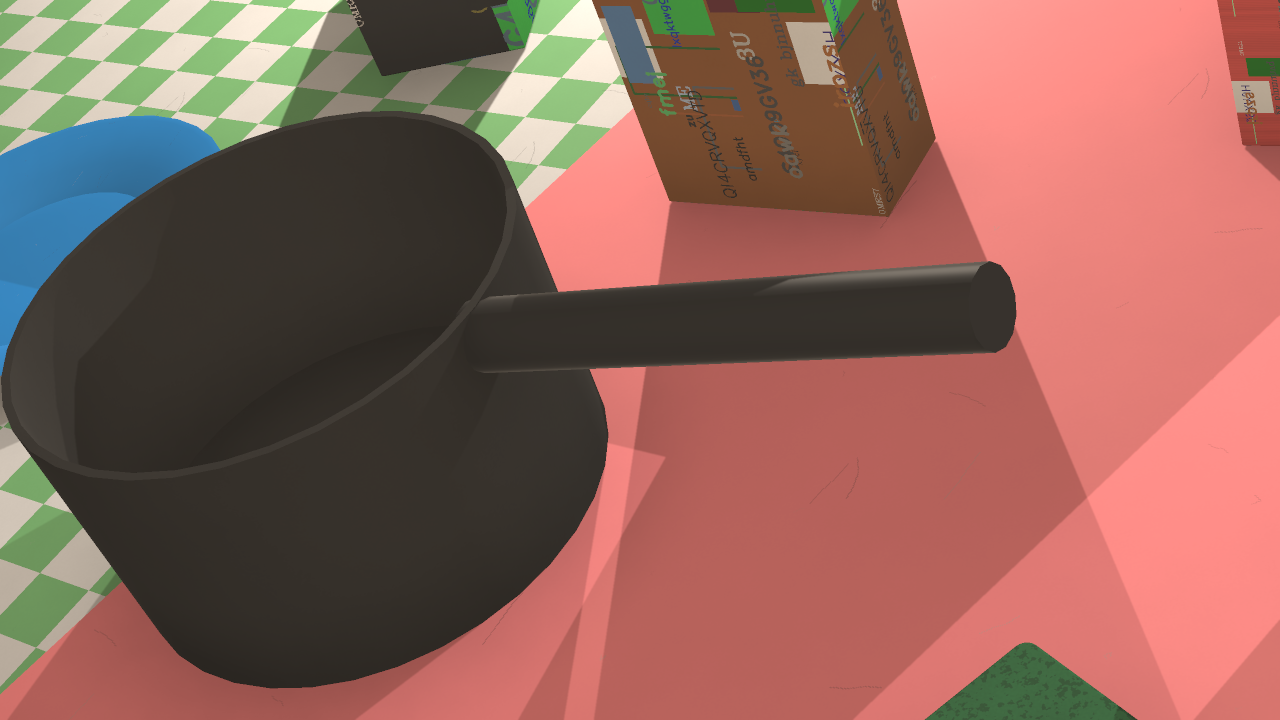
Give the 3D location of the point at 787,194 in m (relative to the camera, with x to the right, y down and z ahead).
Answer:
(0.052, -0.058, 0.769)

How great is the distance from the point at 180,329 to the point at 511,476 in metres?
0.164

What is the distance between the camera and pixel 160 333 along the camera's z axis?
0.750m

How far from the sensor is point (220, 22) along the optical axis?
3.366ft

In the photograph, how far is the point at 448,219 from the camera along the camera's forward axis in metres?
0.742

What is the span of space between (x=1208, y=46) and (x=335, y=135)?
0.306 metres

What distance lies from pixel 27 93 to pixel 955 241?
50.4cm

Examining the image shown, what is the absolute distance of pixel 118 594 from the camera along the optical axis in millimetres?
733

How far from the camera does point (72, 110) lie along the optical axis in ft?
3.303

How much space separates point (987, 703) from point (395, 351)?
0.309 metres

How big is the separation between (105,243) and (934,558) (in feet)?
0.969

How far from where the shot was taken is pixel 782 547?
652 millimetres

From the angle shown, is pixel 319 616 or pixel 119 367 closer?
pixel 319 616

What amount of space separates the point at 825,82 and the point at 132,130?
1.167 feet

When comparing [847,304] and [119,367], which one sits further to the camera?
[119,367]

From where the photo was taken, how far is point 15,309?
0.884 meters

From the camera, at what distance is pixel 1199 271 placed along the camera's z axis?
0.684 meters

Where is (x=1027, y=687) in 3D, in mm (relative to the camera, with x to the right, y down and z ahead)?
(95, 81, 539)

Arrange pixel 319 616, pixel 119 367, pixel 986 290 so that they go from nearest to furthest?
1. pixel 986 290
2. pixel 319 616
3. pixel 119 367

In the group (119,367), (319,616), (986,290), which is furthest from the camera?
(119,367)

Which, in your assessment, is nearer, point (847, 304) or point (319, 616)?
point (847, 304)

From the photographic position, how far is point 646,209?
80.3cm

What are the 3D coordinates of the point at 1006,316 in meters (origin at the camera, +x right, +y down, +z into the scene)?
(0.088, -0.010, 0.529)
